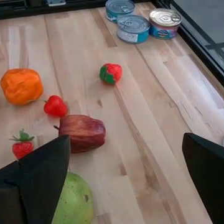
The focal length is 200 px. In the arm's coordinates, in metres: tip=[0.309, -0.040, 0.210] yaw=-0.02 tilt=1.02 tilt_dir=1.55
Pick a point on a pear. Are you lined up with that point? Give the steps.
Pear: pixel (72, 202)
Spot straight below the gripper: (121, 221)
Gap right in the image ≈ -0.058 m
Gap up in the image ≈ 0.009 m
Image right, in the arm's axes = (cos(yaw), sin(yaw)) = (cos(-0.02), sin(-0.02)) = (1.000, -0.020)
Image up, in the arm's axes = (-sin(yaw), cos(yaw)) = (0.020, 1.000)
Move = gap right × image right + gap up × image up = -0.058 × (1.000, -0.020) + 0.009 × (0.020, 1.000) = (-0.058, 0.010) m
Target = tip + move = (0.309, -0.040) + (-0.058, 0.010) = (0.251, -0.030) m
Length of the move = √((-0.058)² + 0.010²) = 0.059 m
Lined up (within 0.02 m)? 0.059 ≥ 0.02, so no
